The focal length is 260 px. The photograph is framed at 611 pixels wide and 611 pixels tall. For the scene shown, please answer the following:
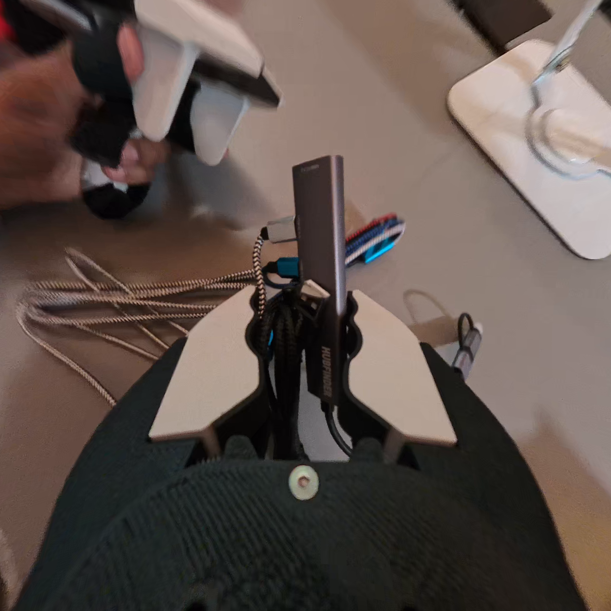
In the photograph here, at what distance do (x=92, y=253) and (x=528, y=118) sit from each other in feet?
1.417

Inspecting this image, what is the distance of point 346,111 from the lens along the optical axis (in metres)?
0.249

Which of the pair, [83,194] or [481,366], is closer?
[83,194]

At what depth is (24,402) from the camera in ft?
0.571

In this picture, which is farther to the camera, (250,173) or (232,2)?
(232,2)

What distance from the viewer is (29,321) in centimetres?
18.4

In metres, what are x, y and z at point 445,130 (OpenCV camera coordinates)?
(0.141, -0.176, 0.258)

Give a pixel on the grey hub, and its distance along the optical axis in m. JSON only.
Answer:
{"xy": [319, 231], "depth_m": 0.099}

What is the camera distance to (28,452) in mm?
169

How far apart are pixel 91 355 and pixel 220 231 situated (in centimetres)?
13.2

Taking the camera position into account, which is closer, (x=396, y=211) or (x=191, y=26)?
(x=191, y=26)

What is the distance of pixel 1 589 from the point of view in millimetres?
155

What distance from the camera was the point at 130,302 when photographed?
0.635 feet

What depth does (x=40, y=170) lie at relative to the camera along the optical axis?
16.5 cm

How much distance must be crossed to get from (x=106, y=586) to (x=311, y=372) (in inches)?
3.55

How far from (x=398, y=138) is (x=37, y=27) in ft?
0.870

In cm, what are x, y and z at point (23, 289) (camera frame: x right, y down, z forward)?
(-20.6, -1.1, 18.7)

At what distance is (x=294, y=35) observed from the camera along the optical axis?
0.258 m
